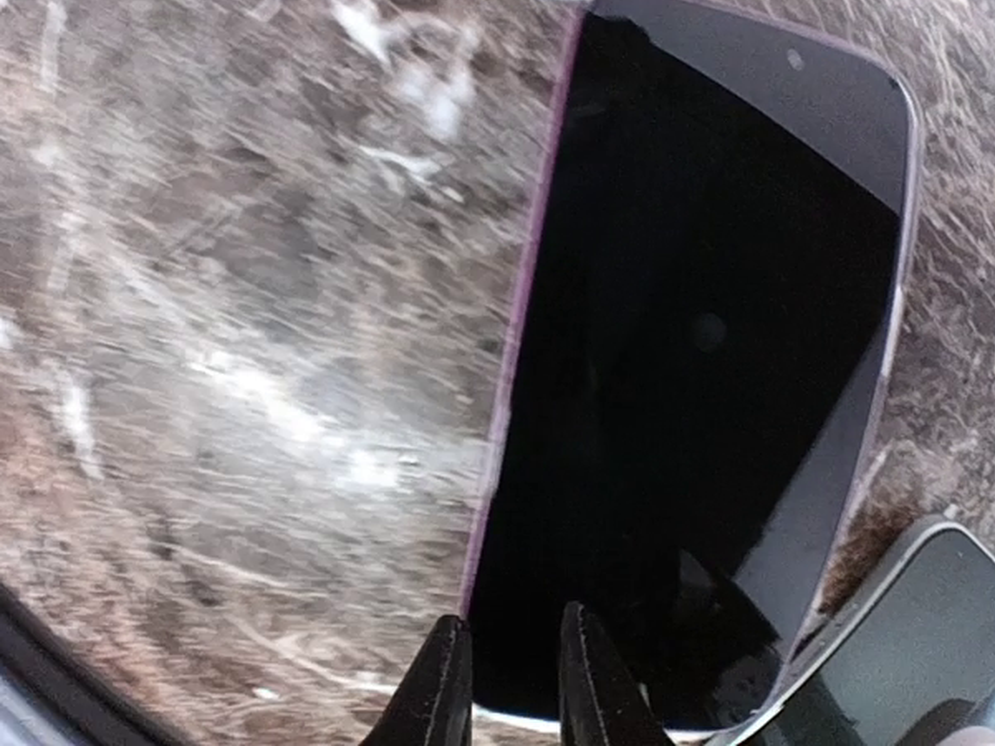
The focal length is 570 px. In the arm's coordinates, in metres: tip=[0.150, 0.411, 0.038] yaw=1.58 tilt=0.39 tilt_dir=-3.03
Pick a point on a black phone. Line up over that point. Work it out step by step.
Black phone: pixel (712, 368)
Where the gripper would land: (521, 584)
Error right in the picture ≈ 0.038 m
Error up in the picture ≈ 0.047 m
Picture right, in the arm's axes = (cos(yaw), sin(yaw)) = (cos(1.58), sin(1.58)) = (-0.009, 1.000)
Picture up, in the arm's axes = (-sin(yaw), cos(yaw)) = (-1.000, -0.009)
Move = error right × picture right + error up × picture up = 0.038 × (-0.009, 1.000) + 0.047 × (-1.000, -0.009) = (-0.047, 0.038) m
New position = tip + move = (0.150, 0.411) + (-0.047, 0.038) = (0.103, 0.449) m
Length of the move = √((-0.047)² + 0.038²) = 0.060 m
Lined up before moving (within 0.02 m)? 0.060 ≥ 0.02, so no
